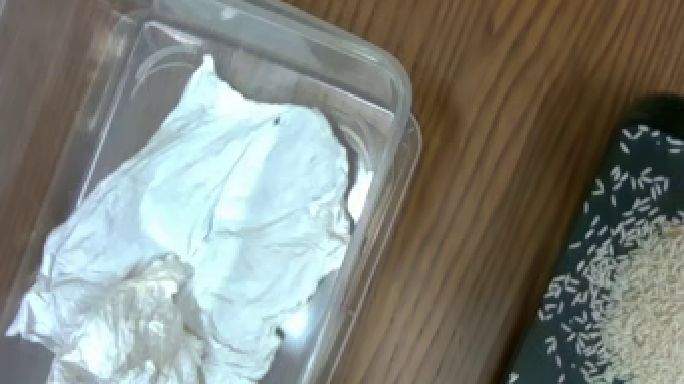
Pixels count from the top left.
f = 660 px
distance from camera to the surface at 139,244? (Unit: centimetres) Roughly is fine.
37 centimetres.
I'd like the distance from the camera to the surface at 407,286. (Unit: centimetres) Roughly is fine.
37 centimetres.
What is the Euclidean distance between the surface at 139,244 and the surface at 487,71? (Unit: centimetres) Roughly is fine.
21 centimetres.
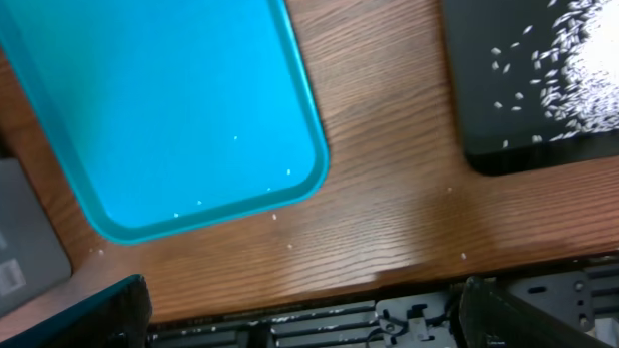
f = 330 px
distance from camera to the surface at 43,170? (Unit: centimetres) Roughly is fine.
40 centimetres.
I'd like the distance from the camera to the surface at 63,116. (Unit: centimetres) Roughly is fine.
37 centimetres.
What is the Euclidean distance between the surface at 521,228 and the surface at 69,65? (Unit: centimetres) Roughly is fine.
51 centimetres.
